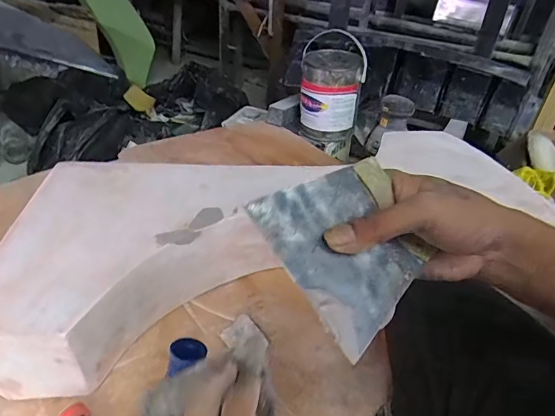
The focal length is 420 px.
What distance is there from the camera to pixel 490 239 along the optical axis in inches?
10.67

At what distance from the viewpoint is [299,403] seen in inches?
21.86

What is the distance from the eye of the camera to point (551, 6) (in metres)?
1.484

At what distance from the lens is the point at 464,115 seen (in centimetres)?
129.0

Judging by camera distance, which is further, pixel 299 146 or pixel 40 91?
pixel 40 91

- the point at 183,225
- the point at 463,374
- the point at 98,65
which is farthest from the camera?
the point at 98,65

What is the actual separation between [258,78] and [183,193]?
1.452m

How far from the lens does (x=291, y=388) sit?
0.571 meters

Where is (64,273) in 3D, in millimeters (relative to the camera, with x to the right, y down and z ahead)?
(-274, 84, 539)

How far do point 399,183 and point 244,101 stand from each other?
1353 mm

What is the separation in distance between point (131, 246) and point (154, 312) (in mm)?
116

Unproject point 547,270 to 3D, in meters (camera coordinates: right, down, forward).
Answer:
(0.193, 0.045, 0.300)

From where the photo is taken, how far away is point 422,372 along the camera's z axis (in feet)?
1.558

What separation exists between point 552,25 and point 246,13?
1070mm

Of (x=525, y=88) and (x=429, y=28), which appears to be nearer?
(x=525, y=88)

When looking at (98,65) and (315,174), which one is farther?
(98,65)

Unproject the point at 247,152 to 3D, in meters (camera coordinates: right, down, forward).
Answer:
(-0.078, -0.145, 1.098)

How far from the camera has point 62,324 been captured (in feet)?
1.562

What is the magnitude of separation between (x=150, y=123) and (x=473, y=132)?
1.073 metres

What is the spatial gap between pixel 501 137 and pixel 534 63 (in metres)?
0.340

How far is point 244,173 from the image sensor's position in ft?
2.417

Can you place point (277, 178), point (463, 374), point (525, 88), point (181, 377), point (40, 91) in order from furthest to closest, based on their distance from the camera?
1. point (40, 91)
2. point (525, 88)
3. point (277, 178)
4. point (463, 374)
5. point (181, 377)

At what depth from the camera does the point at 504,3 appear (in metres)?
1.498
